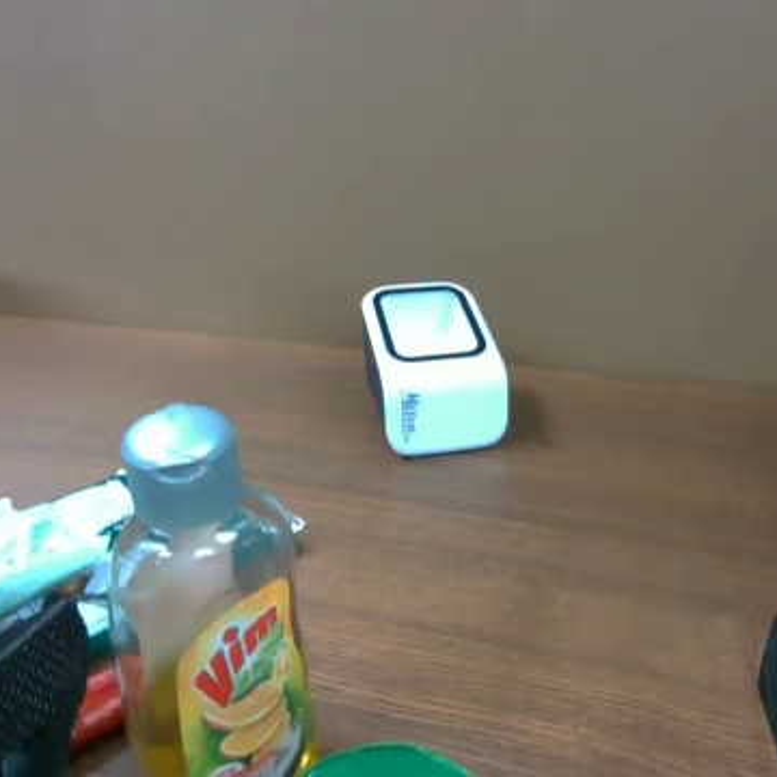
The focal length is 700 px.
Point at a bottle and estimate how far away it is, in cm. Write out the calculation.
Pixel: (203, 616)
Edge pixels: (111, 603), (292, 583)
Apparent size = sqrt((292 - 111)^2 + (603 - 583)^2) = 182 px
Real size ≈ 5.2 cm
Depth = focal length * real size / apparent size = 700 * 5.2 / 182 = 20.0 cm
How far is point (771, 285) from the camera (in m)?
0.557
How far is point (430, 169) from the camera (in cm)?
58.1
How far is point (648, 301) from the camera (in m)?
0.587
